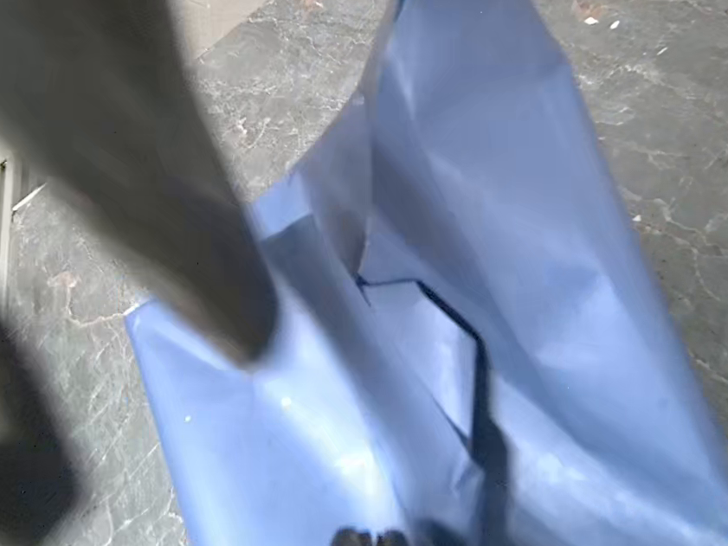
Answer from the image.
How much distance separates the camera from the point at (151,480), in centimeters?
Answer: about 30.8 centimeters
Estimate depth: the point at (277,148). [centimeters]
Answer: about 38.9 centimeters
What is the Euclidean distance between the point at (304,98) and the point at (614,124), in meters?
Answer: about 0.212 meters
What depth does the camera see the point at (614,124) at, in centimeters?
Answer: about 27.6 centimeters
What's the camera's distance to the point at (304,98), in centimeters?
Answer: about 40.2 centimeters
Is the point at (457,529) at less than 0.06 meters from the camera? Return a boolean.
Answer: false
